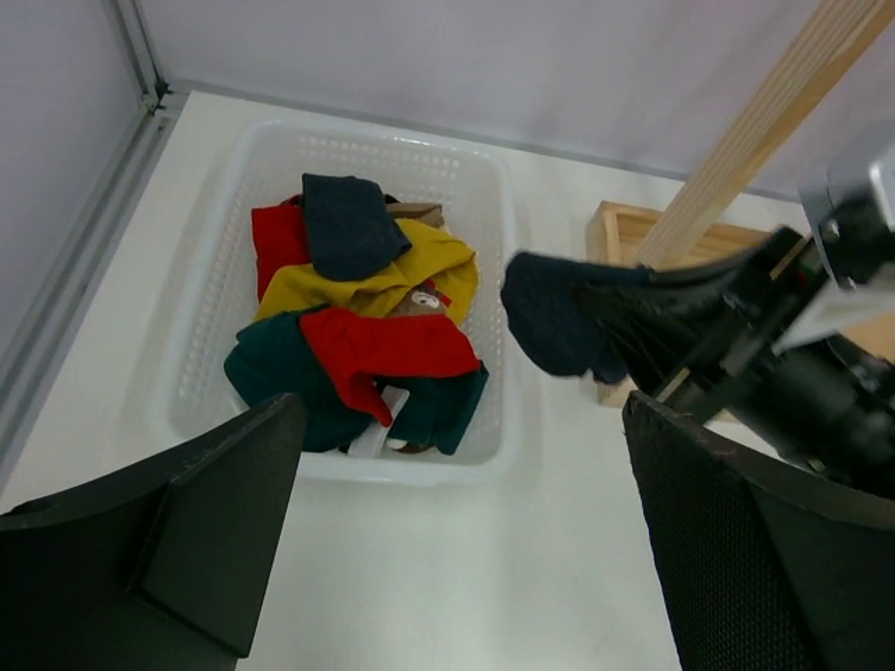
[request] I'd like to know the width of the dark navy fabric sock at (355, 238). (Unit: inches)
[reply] 3.0 in
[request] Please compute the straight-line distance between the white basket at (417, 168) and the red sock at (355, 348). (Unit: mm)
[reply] 257 mm
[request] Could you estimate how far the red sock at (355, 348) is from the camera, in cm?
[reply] 38.9 cm
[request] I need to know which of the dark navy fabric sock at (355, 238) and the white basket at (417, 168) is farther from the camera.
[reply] the white basket
